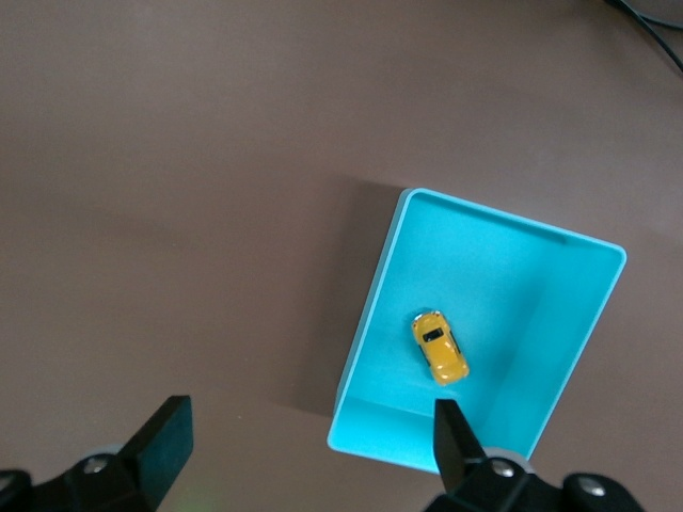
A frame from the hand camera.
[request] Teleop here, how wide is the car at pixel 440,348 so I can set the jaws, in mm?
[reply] Looks like 44 millimetres.
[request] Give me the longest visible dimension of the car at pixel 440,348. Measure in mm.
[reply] Maybe 102 millimetres.
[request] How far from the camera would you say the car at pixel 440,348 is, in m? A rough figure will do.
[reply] Its depth is about 0.53 metres.
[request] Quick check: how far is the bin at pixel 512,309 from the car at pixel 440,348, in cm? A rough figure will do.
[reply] They're about 11 centimetres apart.
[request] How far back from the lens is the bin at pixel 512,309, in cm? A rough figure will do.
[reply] I'd estimate 55 centimetres.
